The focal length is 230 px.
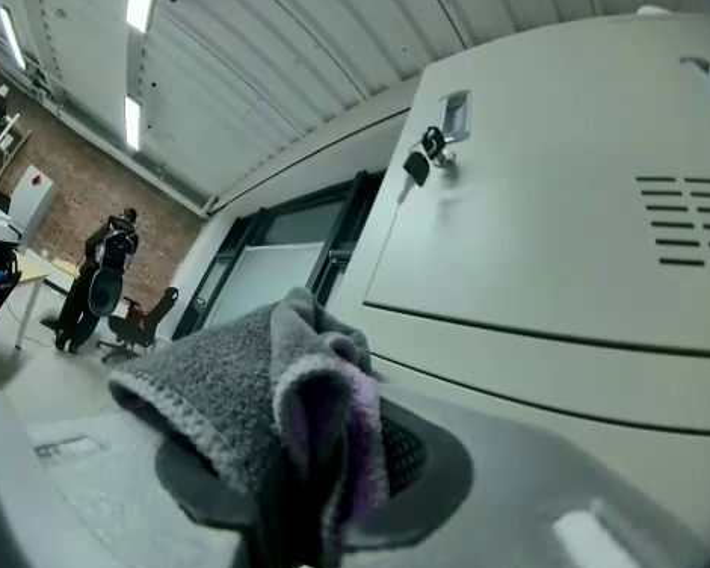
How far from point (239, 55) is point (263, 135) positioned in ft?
2.815

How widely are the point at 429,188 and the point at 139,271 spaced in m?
4.561

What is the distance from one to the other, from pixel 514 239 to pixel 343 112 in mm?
1896

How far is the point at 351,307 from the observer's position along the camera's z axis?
17.8 centimetres

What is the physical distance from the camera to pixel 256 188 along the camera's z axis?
2401 millimetres

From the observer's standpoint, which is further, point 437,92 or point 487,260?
point 437,92

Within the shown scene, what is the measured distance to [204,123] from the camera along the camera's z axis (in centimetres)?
183.2

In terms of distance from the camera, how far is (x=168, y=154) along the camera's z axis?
250.8 cm

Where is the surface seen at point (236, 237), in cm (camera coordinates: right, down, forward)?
(-172.0, -66.0, 300.0)

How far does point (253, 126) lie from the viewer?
1.809 m

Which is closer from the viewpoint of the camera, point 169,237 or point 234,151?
point 234,151

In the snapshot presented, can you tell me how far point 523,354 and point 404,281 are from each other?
8.5 cm

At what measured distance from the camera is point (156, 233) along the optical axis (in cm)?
302.1

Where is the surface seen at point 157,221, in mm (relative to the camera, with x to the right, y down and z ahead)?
(-3421, -1052, 3014)

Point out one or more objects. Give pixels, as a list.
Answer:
- locker doors [589,222]

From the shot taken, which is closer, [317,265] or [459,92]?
[459,92]

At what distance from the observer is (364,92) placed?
1.297 m

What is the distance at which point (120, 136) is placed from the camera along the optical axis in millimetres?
2005
